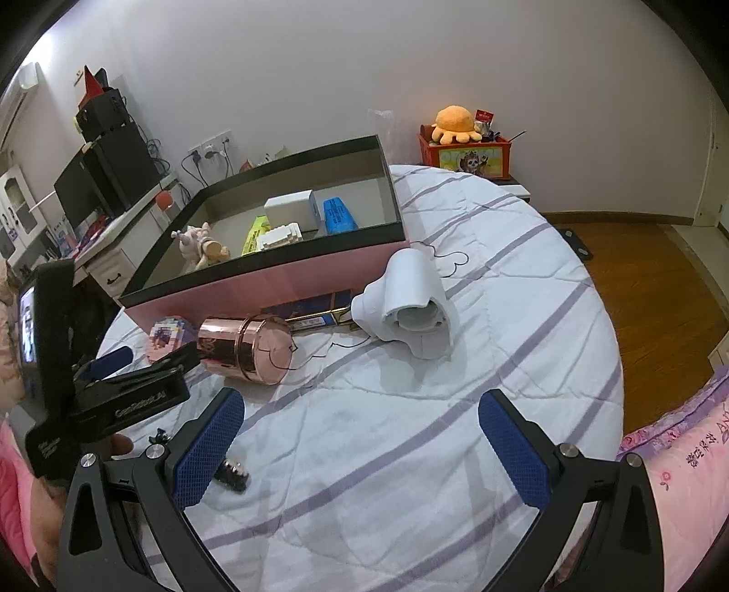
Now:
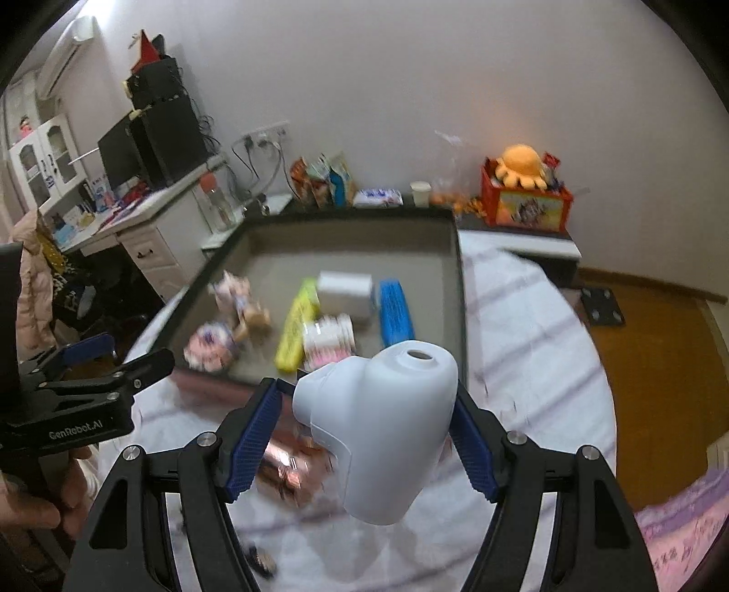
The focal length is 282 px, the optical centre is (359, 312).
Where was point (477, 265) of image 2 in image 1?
[409, 176]
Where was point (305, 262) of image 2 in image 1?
[256, 212]
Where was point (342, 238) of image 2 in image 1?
[286, 186]
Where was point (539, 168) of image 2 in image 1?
[472, 123]
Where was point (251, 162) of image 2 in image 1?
[201, 175]
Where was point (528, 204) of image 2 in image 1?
[468, 158]
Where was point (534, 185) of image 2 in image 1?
[469, 138]
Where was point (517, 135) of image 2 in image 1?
[447, 101]
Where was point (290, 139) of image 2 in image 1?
[234, 146]
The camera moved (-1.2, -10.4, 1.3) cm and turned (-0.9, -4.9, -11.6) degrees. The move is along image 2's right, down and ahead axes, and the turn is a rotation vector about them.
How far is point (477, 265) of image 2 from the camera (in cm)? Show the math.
Same point in image 1: (409, 176)
Lens distortion: too large to triangulate
Depth by eye ≈ 30.4 cm
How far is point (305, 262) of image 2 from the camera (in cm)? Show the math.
Same point in image 1: (256, 212)
Lens distortion: too large to triangulate
Depth by eye ≈ 35.3 cm
